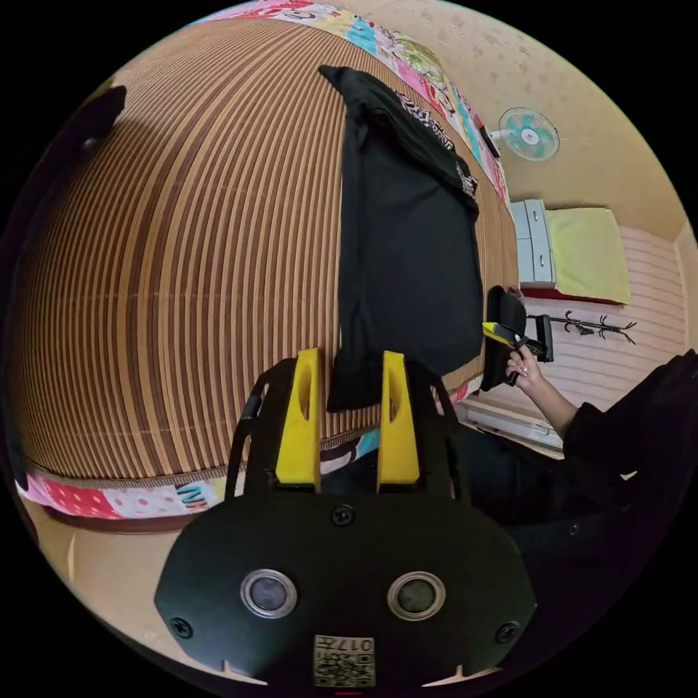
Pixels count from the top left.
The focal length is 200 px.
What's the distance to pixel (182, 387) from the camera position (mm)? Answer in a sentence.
The range from the camera to pixel (182, 387) is 141 mm.
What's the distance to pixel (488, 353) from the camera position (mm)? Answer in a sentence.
The range from the camera to pixel (488, 353) is 670 mm.
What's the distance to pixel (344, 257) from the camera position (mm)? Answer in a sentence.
The range from the camera to pixel (344, 257) is 219 mm.
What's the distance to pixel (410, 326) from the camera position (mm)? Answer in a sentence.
The range from the camera to pixel (410, 326) is 328 mm.
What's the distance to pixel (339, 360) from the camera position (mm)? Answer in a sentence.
The range from the camera to pixel (339, 360) is 238 mm.
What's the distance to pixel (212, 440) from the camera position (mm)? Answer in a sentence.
The range from the camera to pixel (212, 440) is 161 mm.
